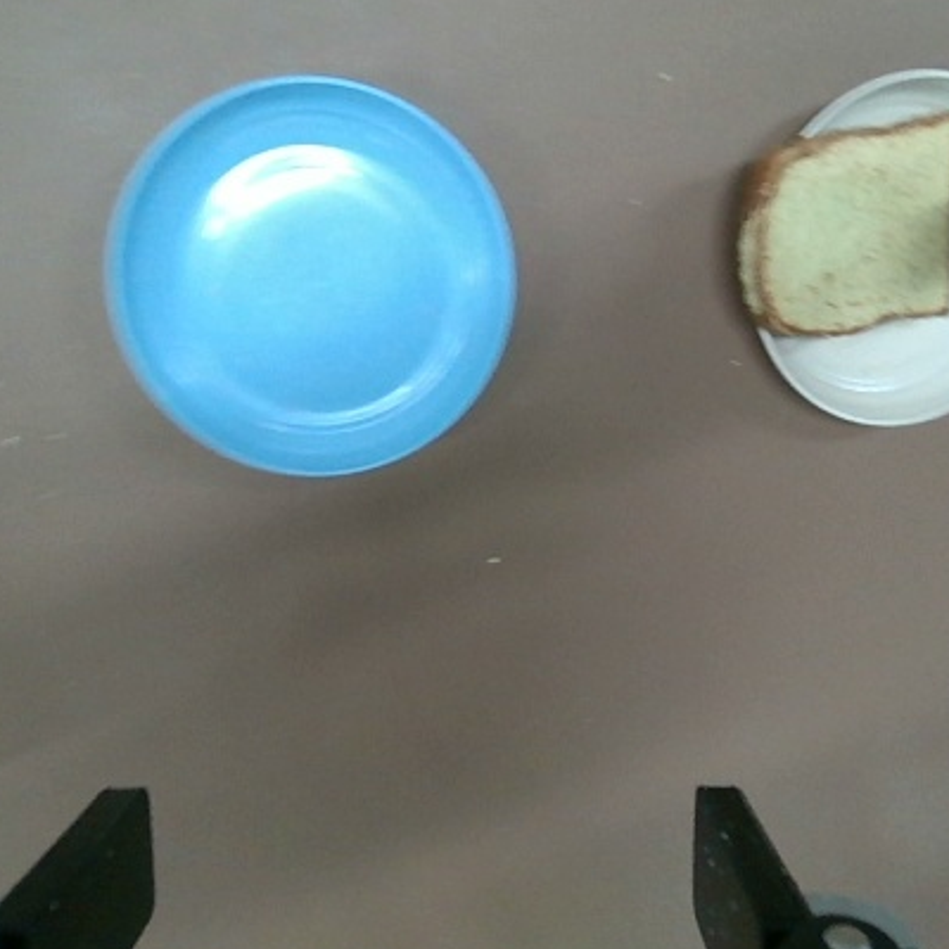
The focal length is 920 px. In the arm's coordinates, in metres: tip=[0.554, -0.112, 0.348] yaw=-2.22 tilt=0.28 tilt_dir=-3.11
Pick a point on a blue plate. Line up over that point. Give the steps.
Blue plate: at (311, 252)
Where the gripper would land: (345, 380)
Gap right in the picture ≈ -0.013 m
Gap up in the picture ≈ 0.068 m
Picture right, in the arm's axes = (cos(yaw), sin(yaw)) = (cos(-2.22), sin(-2.22)) = (-0.605, -0.797)
Picture up, in the arm's axes = (-sin(yaw), cos(yaw)) = (0.797, -0.605)
Move = gap right * picture right + gap up * picture up = -0.013 * (-0.605, -0.797) + 0.068 * (0.797, -0.605) = (0.062, -0.031) m
New position = tip + move = (0.554, -0.112) + (0.062, -0.031) = (0.616, -0.143) m
Length of the move = sqrt(0.062^2 + (-0.031)^2) = 0.069 m
Lined up before the move (within 0.02 m)? 0.069 >= 0.02, so no
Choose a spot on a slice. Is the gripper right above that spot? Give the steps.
Slice: at (848, 233)
Where the gripper would land: (345, 380)
Gap right in the picture ≈ 0.274 m
Gap up in the picture ≈ 0.070 m
Picture right, in the arm's axes = (cos(yaw), sin(yaw)) = (cos(-2.22), sin(-2.22)) = (-0.605, -0.797)
Picture up, in the arm's axes = (-sin(yaw), cos(yaw)) = (0.797, -0.605)
Move = gap right * picture right + gap up * picture up = 0.274 * (-0.605, -0.797) + 0.070 * (0.797, -0.605) = (-0.110, -0.261) m
New position = tip + move = (0.554, -0.112) + (-0.110, -0.261) = (0.444, -0.373) m
Length of the move = sqrt((-0.110)^2 + (-0.261)^2) = 0.283 m
Lined up (within 0.02 m)? 0.283 >= 0.02, so no
